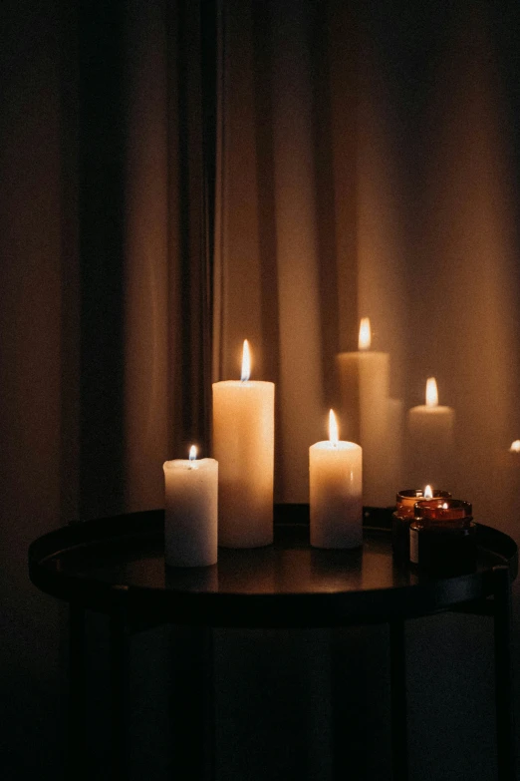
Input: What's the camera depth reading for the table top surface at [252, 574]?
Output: 96.0 centimetres.
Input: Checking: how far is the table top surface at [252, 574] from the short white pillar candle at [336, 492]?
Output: 12.8 centimetres.
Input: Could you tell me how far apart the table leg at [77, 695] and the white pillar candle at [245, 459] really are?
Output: 28.0 centimetres.
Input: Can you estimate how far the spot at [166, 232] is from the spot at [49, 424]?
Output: 27.2 centimetres.
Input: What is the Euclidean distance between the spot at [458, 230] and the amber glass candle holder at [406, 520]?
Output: 37.8 centimetres.
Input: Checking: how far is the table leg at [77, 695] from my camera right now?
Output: 104.3 centimetres.
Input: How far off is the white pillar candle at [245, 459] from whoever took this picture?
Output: 105.2 centimetres.
